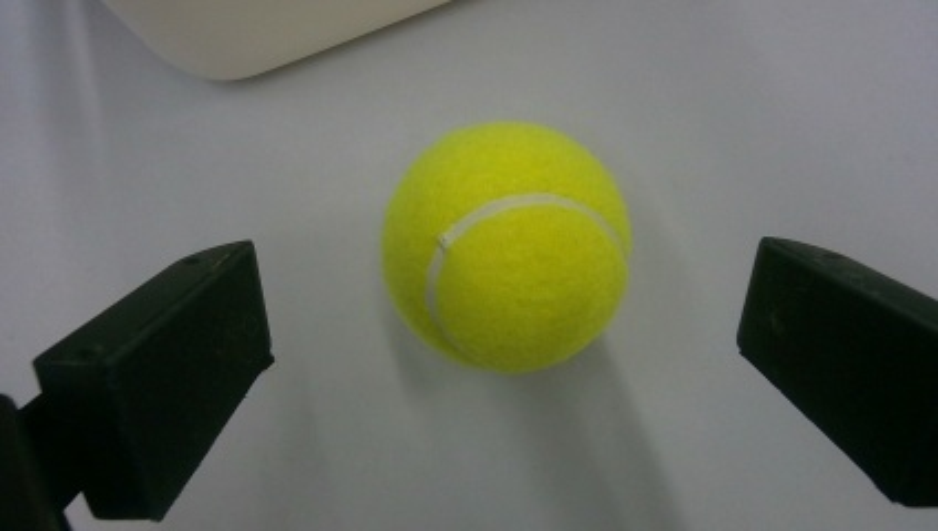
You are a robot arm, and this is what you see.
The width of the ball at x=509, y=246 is 2.4 inches.
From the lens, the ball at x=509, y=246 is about 4.1 inches away.
